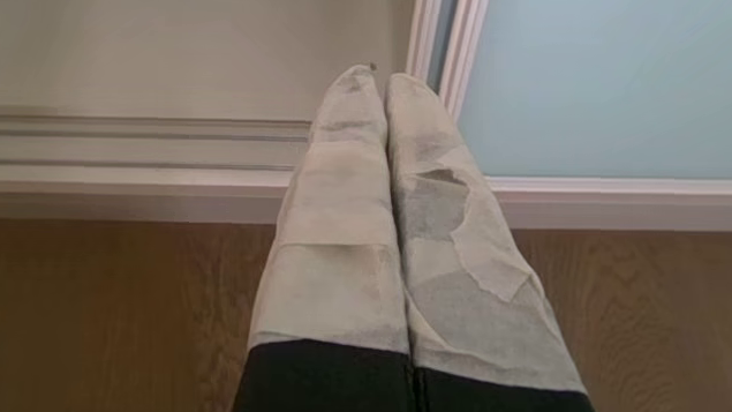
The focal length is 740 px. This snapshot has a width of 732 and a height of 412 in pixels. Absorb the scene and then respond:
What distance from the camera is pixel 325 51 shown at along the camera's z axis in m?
0.952

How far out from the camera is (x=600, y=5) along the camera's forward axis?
25.50 inches

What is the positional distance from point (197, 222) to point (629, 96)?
1.652 feet

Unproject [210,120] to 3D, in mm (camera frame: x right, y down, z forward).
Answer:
(-187, -103, 881)

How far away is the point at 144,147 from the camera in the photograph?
0.853 m

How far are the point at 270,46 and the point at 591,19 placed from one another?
0.435 meters

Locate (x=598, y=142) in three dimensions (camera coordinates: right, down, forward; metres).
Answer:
(0.253, -0.071, 0.830)

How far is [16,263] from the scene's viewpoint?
2.769 ft

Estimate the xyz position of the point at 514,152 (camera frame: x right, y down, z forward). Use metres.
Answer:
(0.163, -0.060, 0.833)

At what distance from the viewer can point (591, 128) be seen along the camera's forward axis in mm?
808

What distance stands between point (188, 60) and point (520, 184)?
1.429 feet

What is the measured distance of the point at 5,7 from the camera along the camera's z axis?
0.944 metres

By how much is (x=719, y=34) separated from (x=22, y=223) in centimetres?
77.8

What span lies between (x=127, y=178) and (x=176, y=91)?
0.133 meters

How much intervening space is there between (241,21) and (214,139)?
19.4 centimetres

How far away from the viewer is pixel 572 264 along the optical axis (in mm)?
921

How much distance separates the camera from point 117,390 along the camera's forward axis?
78.4 cm

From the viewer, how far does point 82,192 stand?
0.839 meters
